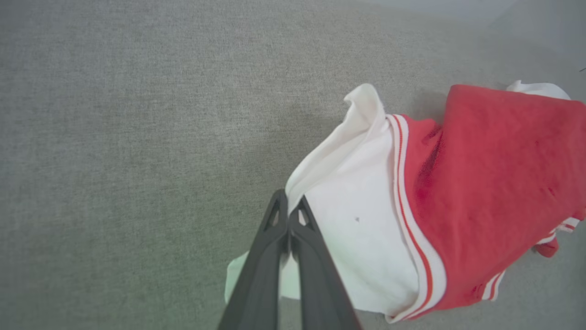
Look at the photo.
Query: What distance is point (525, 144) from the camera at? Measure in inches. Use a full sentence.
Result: The distance between the lens and point (525, 144) is 7 in.
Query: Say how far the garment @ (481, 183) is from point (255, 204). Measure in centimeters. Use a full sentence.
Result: The distance of the garment @ (481, 183) from point (255, 204) is about 17 cm.
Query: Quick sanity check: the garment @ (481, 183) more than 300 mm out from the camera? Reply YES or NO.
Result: NO
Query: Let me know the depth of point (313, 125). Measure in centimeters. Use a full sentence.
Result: The z-distance from the camera to point (313, 125) is 20 cm.
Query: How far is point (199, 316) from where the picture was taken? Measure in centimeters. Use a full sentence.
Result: Along the camera's viewing axis, point (199, 316) is 13 cm out.
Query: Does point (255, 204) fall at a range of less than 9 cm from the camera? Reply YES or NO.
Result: NO
